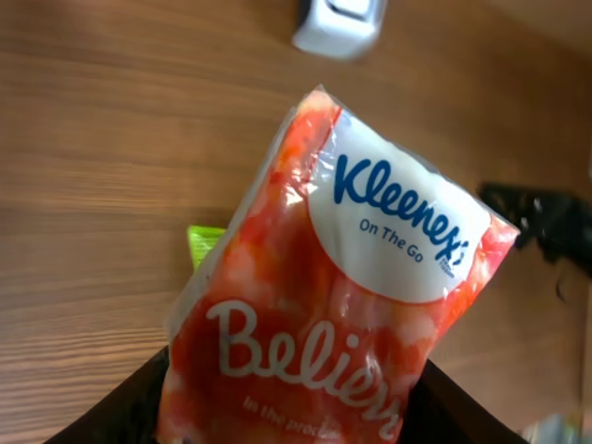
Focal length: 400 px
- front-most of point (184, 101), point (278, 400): point (278, 400)
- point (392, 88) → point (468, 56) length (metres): 0.19
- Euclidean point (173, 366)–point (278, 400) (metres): 0.02
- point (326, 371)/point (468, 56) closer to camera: point (326, 371)
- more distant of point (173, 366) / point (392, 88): point (392, 88)
